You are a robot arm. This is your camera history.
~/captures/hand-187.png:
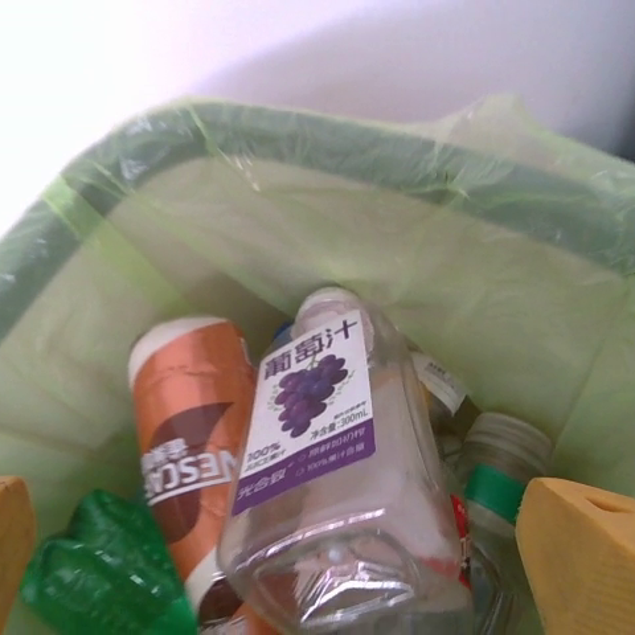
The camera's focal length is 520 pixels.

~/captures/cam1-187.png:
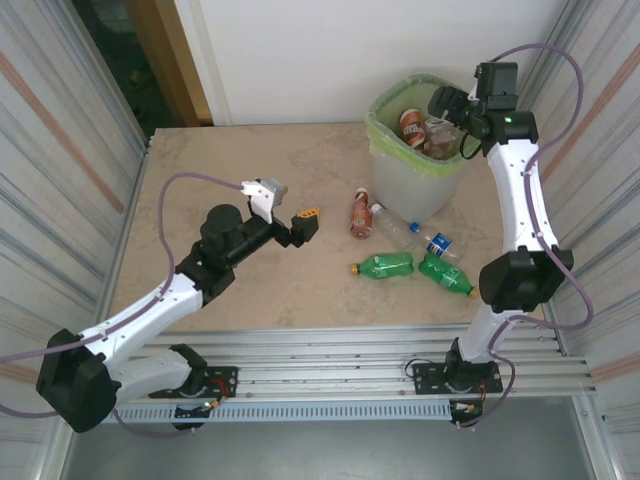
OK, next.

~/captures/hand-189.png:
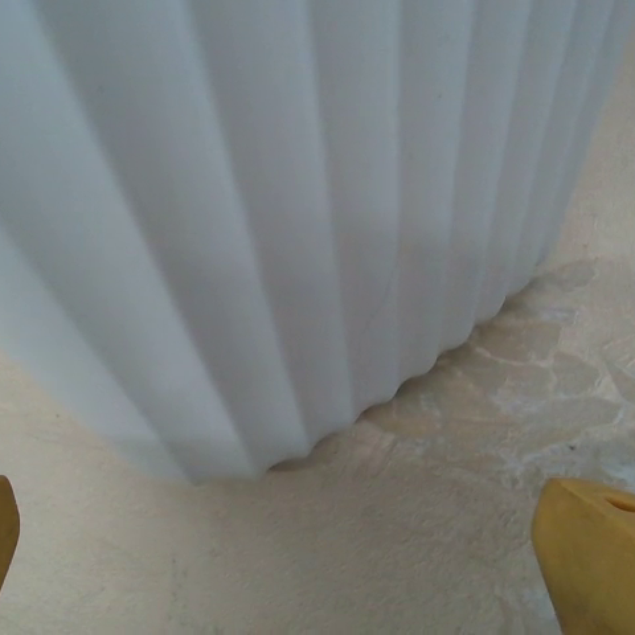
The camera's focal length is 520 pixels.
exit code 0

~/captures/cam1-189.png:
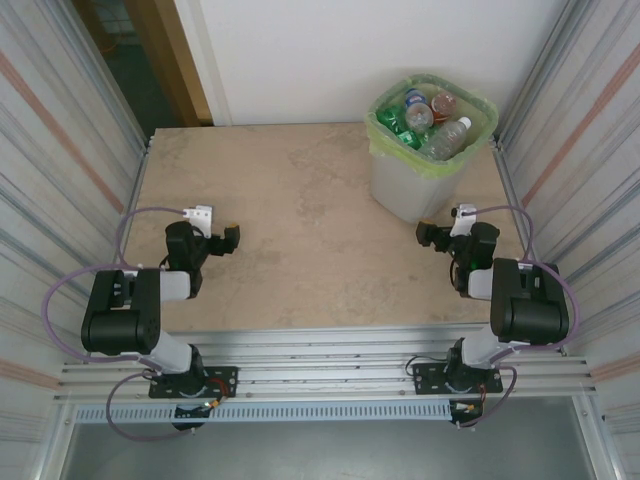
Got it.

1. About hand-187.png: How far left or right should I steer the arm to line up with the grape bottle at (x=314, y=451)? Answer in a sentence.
The lateral offset of the grape bottle at (x=314, y=451) from the gripper fingertips is 12 millimetres to the right.
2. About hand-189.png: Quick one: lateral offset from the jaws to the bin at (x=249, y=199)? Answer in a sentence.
The left-right offset of the bin at (x=249, y=199) with respect to the end effector is 4 millimetres to the left.
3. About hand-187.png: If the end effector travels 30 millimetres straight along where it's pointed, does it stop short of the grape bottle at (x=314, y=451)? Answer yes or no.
yes
